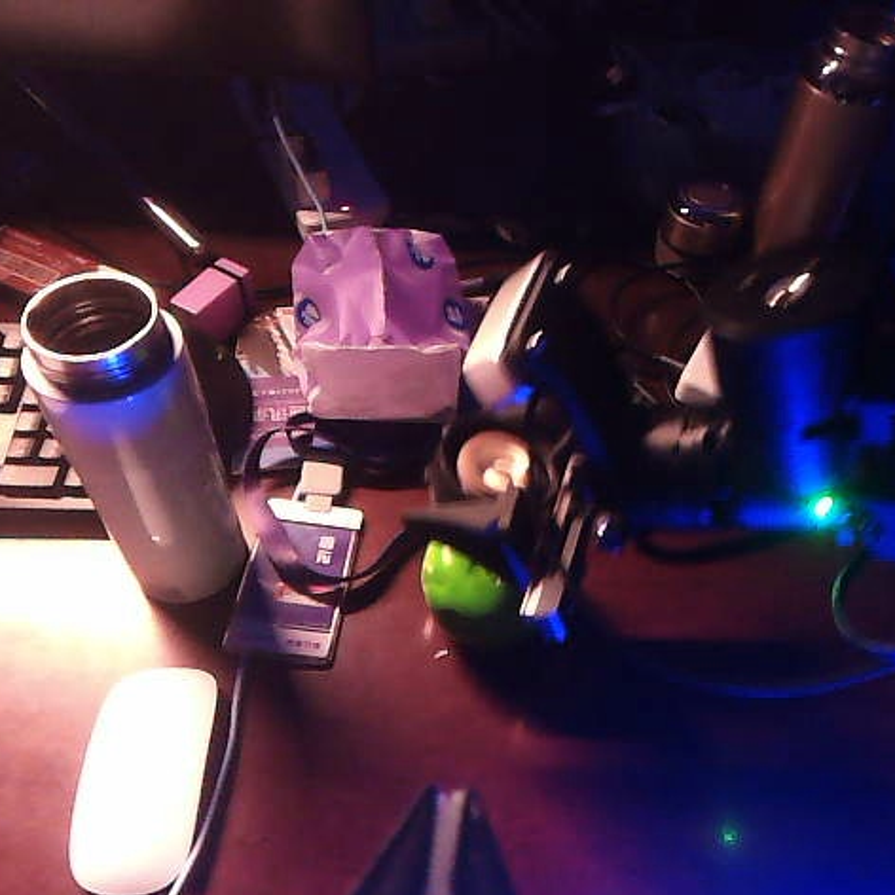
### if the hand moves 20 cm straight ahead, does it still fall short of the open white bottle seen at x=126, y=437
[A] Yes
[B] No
[A] Yes

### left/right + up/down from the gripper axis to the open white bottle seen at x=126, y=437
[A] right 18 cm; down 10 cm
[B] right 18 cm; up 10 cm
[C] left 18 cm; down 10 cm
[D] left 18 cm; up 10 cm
[C] left 18 cm; down 10 cm

